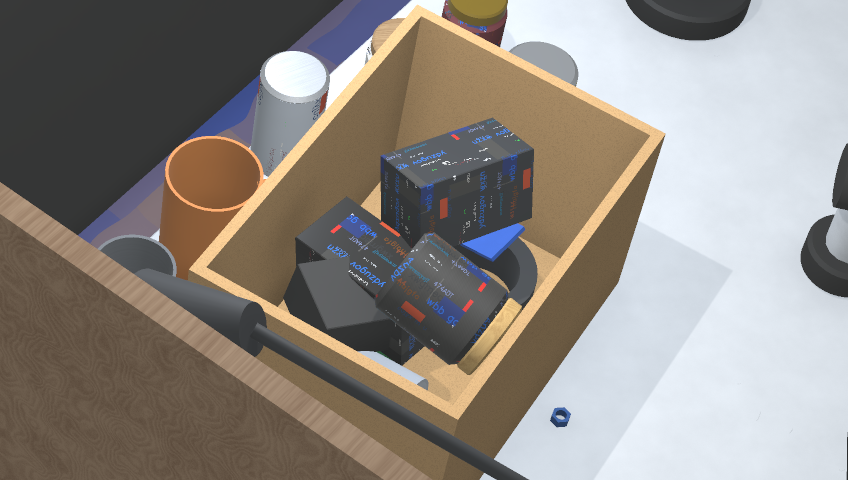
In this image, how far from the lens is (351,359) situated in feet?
6.94

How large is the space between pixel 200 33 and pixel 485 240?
0.87 meters

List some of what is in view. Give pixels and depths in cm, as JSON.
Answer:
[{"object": "box", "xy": [458, 184], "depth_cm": 224.8}, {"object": "can", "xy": [287, 104], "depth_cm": 241.9}]

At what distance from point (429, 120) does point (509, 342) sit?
0.37 metres

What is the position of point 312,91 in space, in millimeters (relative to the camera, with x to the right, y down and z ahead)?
(-104, -139, 2423)

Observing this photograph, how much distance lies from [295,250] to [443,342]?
0.25 metres

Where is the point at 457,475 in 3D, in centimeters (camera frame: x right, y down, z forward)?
(2.9, 20.1, 221.4)

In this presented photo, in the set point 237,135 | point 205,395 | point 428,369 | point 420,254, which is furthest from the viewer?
point 237,135

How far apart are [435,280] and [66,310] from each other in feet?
1.70

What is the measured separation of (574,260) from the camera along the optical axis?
221.5cm

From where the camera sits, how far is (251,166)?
7.833 ft

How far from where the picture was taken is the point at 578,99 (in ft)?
7.65

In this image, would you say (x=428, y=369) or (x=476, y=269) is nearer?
(x=476, y=269)

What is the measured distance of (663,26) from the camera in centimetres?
269.0

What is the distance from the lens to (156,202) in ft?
10.67

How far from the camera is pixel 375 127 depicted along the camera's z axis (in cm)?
241.1

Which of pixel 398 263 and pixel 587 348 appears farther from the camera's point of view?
pixel 587 348

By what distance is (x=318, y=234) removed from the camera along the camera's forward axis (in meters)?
2.28
